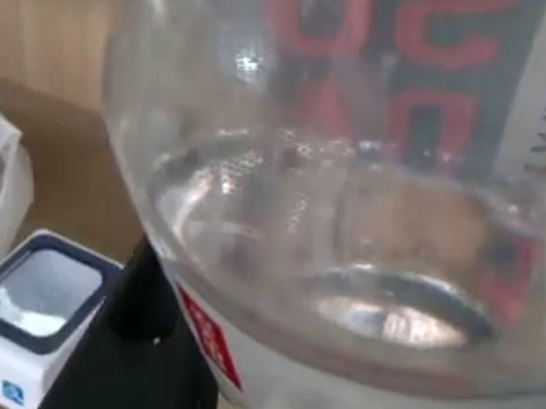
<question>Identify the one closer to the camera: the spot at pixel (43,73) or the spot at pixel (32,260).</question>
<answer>The spot at pixel (32,260).</answer>
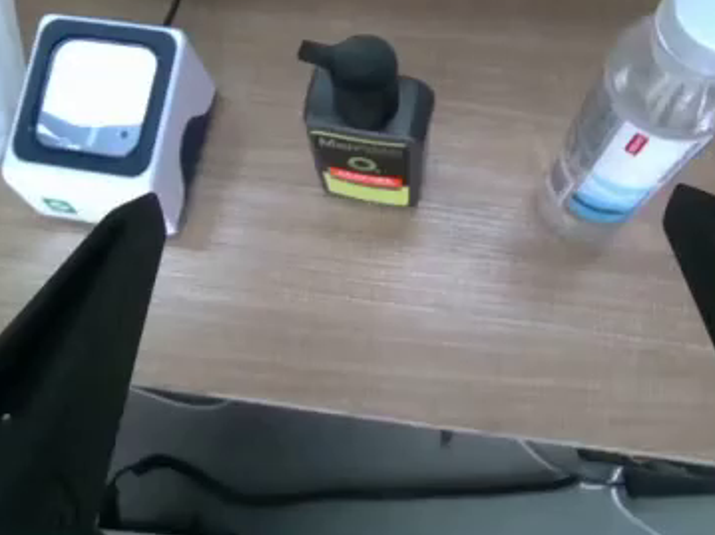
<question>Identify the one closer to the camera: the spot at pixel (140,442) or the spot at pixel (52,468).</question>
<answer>The spot at pixel (52,468).</answer>
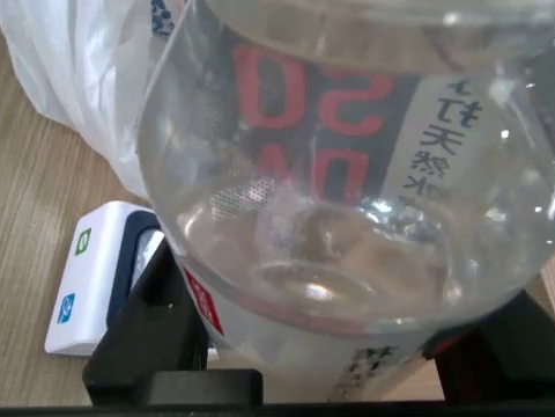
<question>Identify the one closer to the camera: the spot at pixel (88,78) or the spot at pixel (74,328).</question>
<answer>The spot at pixel (74,328).</answer>
